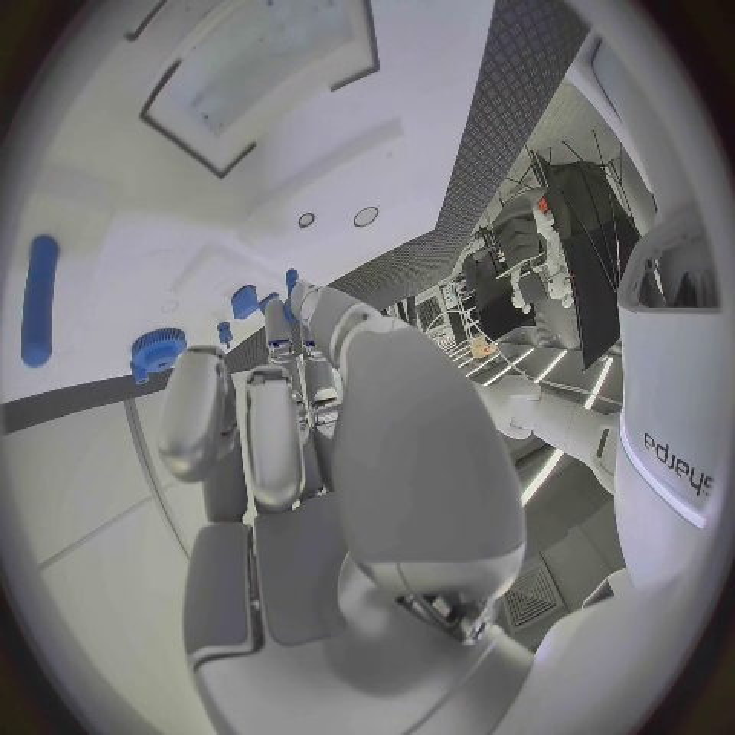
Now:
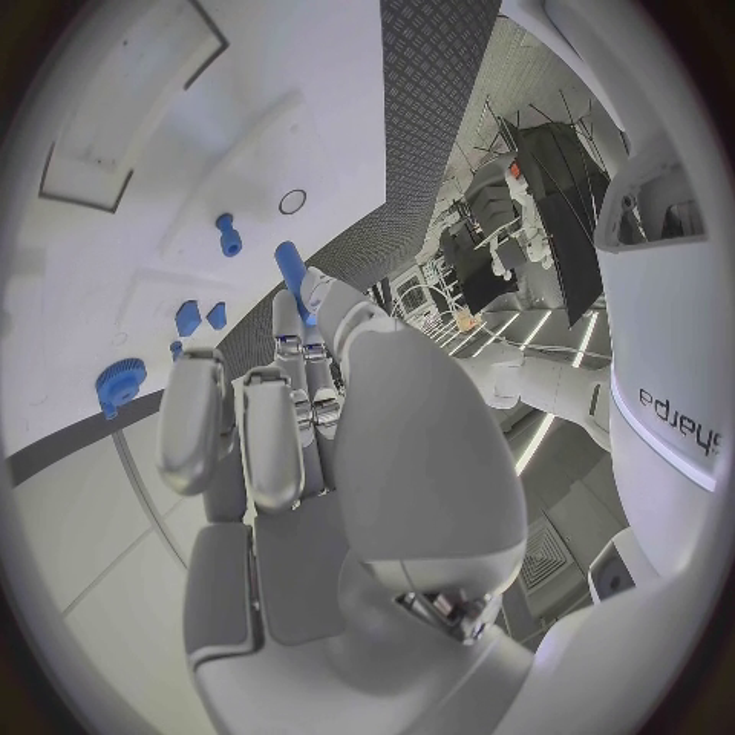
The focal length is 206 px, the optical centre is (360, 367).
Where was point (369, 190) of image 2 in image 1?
[425, 218]
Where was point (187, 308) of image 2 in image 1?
[246, 292]
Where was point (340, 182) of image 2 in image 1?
[406, 208]
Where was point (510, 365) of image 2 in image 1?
[528, 398]
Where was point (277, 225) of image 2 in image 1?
[348, 235]
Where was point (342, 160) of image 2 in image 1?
[413, 189]
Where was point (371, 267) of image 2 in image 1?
[404, 284]
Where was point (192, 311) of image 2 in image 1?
[250, 296]
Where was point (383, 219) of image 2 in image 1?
[427, 243]
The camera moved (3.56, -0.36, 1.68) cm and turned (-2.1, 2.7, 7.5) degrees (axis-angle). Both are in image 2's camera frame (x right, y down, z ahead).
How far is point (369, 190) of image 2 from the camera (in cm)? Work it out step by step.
Match in image 1: (425, 218)
Lens distortion: too large to triangulate
Depth by eye ≈ 18.5 cm
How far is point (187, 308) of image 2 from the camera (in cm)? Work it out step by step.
Match in image 1: (246, 292)
Lens distortion: too large to triangulate
Depth by eye ≈ 14.4 cm
